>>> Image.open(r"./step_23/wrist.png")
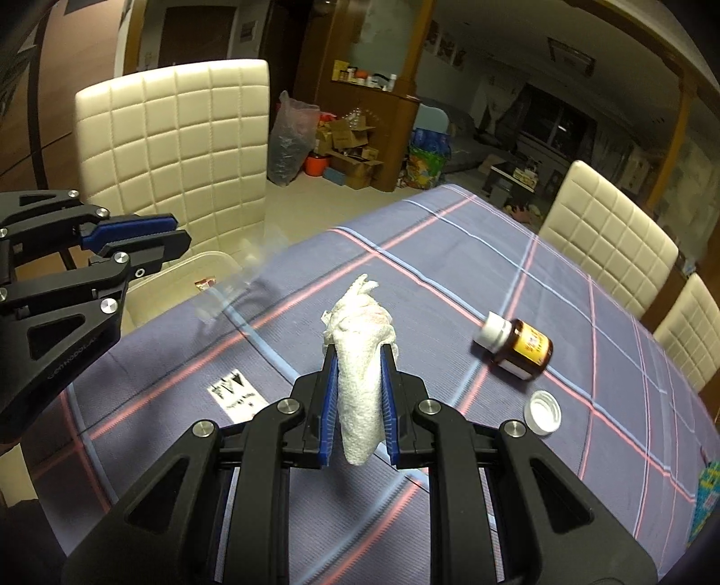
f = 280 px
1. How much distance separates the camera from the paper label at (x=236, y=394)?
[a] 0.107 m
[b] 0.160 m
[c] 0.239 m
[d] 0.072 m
b
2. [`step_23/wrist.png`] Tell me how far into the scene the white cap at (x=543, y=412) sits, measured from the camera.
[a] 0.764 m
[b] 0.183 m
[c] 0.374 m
b
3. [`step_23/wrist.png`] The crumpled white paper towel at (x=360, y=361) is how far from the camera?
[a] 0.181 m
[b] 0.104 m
b
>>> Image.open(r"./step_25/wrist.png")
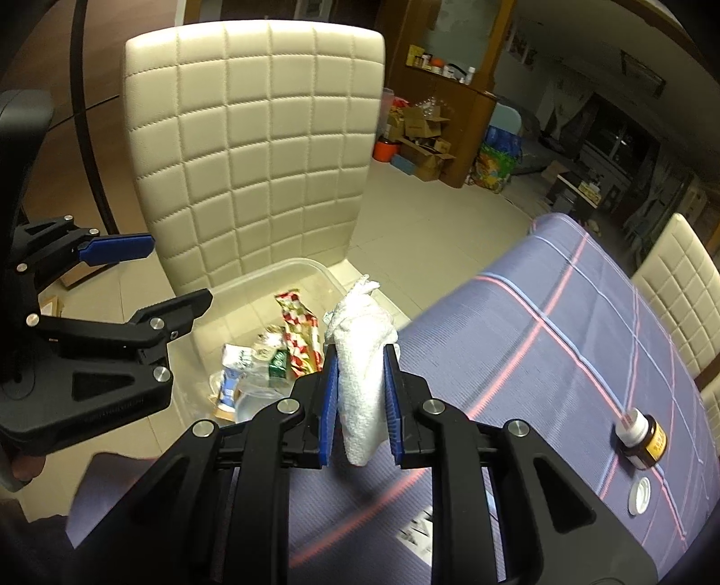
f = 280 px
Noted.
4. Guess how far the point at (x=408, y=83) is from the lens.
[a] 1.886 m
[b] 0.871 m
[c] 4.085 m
a
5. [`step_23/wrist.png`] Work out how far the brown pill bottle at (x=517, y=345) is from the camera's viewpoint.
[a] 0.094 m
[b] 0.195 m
b
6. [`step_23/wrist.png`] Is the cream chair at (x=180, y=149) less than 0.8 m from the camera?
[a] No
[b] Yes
b
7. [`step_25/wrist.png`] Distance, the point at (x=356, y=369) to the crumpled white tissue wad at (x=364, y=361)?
0.005 m
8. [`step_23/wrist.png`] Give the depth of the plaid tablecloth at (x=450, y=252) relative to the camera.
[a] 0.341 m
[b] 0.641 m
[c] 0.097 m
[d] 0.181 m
a
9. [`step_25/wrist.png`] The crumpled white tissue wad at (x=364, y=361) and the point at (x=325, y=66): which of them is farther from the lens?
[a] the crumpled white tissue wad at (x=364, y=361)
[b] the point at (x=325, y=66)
b
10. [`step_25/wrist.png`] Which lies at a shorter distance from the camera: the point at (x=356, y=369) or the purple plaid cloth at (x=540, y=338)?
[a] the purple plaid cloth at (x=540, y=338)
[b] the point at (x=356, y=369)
b
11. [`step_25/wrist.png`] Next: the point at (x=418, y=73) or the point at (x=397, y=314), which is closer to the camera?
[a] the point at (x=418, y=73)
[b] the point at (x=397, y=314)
b
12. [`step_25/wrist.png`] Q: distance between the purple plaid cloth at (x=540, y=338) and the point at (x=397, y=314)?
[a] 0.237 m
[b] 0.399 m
b
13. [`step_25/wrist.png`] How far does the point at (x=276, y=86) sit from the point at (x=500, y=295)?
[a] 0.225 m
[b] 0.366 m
b
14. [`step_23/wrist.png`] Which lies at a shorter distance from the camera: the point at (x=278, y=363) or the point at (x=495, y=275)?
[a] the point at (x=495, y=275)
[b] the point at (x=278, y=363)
b
